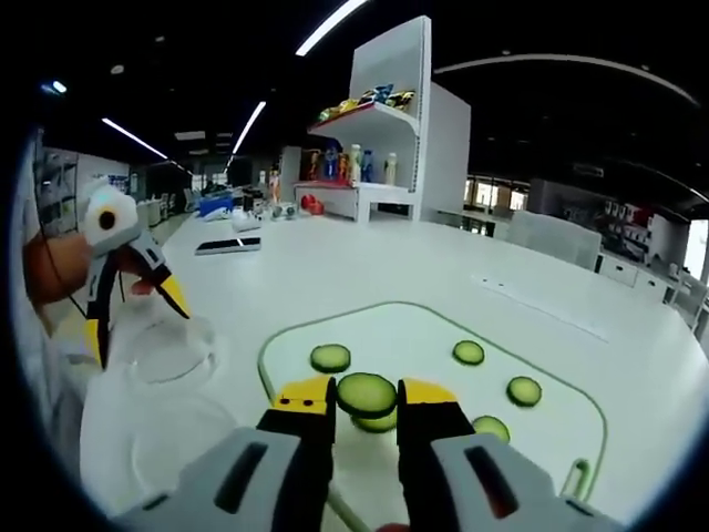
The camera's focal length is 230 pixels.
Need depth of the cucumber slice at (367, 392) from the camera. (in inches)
~4.1 in.
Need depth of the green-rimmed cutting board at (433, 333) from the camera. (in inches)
~9.1 in.
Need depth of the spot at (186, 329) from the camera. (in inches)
~7.5 in.
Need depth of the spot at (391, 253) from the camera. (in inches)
~20.7 in.
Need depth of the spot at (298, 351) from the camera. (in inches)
~7.4 in.
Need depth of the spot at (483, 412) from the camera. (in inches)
~5.1 in.
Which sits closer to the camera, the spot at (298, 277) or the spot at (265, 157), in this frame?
The spot at (298, 277).
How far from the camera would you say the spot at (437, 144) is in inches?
~100.7 in.
